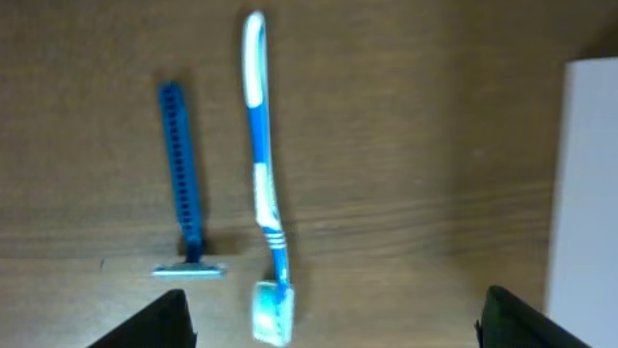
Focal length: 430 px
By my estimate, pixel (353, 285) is twenty-six centimetres from the camera.
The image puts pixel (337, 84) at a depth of twenty-three centimetres.
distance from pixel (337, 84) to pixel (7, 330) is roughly twenty-eight centimetres
